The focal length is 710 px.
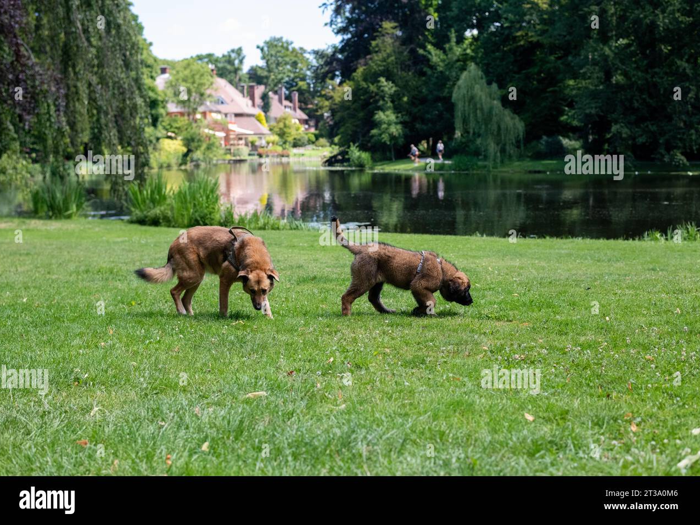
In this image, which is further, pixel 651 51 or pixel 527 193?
pixel 651 51

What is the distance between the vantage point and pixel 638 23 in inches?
2124

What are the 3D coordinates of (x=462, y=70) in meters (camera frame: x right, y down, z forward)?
(11.48, -19.66, 73.08)

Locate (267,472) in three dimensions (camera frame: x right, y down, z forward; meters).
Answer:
(-0.49, 1.26, 4.27)

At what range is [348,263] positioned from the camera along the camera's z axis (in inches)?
622

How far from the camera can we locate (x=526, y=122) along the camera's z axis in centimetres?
6903

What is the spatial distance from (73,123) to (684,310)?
839 inches

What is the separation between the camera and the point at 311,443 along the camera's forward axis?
15.4 feet

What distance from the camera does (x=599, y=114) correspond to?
58.9m

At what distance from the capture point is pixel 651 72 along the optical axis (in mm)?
55702

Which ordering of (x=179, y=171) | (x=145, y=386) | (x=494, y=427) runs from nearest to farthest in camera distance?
(x=494, y=427), (x=145, y=386), (x=179, y=171)

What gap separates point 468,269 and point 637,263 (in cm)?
419

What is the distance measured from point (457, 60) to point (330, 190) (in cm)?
3273

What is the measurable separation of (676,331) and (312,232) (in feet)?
62.0

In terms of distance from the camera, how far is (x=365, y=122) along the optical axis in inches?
3142

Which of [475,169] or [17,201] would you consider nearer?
[17,201]

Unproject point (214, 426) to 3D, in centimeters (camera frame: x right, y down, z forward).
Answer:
(-95, 115, 502)

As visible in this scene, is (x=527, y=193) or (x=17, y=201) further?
(x=527, y=193)

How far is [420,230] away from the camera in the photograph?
2807cm

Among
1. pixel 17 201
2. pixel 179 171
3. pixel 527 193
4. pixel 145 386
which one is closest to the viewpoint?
pixel 145 386

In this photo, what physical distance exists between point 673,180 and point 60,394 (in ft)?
157

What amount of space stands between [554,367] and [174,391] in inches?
134

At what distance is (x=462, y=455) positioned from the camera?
4.47 m
